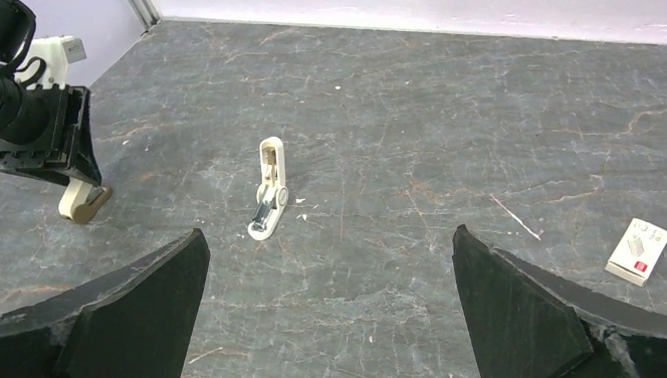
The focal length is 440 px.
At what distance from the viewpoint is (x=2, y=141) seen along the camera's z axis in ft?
1.499

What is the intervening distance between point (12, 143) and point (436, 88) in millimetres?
500

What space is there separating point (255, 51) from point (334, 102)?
0.213 meters

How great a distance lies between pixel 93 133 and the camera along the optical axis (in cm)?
67.3

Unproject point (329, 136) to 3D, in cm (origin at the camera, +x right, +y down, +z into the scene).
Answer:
(-0.4, -6.8, 56.2)

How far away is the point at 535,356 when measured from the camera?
89 millimetres

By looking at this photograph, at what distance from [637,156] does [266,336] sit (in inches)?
16.51

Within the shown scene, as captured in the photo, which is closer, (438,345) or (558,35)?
(438,345)

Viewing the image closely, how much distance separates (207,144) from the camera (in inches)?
23.66

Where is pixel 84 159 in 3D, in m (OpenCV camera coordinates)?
(-0.288, -0.034, 0.500)

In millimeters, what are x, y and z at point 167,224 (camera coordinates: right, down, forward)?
(-199, 43, 520)

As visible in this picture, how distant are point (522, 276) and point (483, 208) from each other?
36.6cm

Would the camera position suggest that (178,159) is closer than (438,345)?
No

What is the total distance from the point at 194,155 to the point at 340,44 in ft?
0.949

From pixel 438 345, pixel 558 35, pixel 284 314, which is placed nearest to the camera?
pixel 438 345

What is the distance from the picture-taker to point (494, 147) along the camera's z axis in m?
0.496

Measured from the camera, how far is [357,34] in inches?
27.59

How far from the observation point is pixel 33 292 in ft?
1.624

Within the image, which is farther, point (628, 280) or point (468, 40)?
point (468, 40)

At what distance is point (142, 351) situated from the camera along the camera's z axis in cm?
9.8

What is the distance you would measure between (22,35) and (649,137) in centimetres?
63.8

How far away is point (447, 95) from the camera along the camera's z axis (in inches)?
22.34

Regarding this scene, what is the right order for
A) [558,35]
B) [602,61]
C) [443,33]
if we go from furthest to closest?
[443,33] → [558,35] → [602,61]
